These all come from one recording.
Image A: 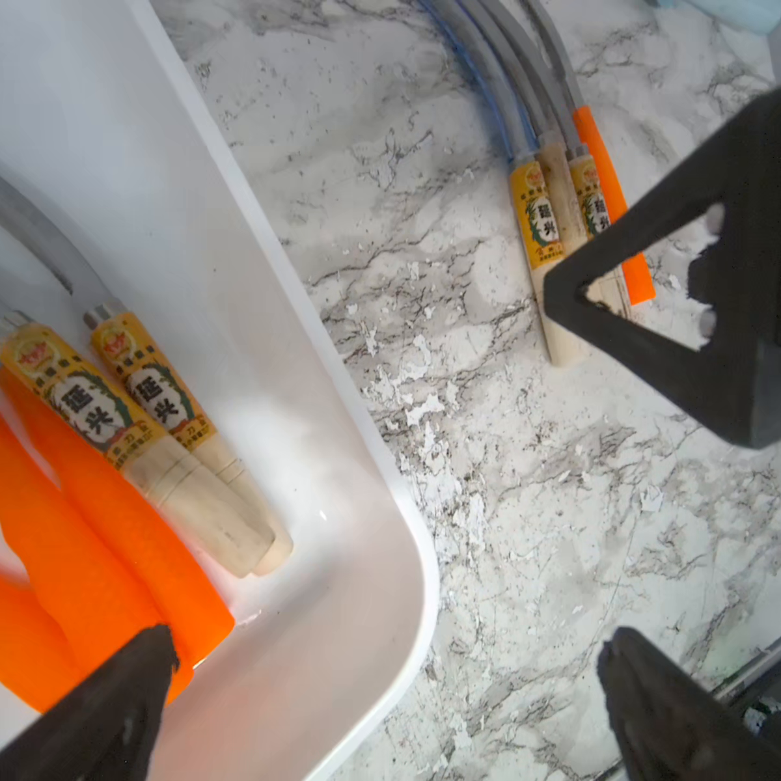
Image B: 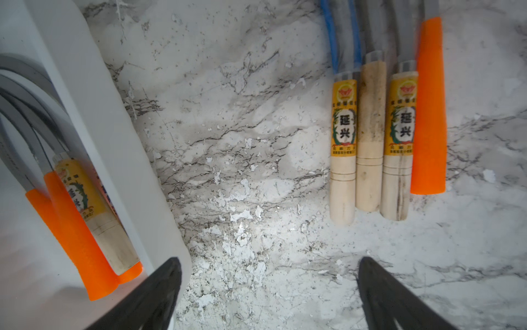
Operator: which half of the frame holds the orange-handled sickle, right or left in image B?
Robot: Right
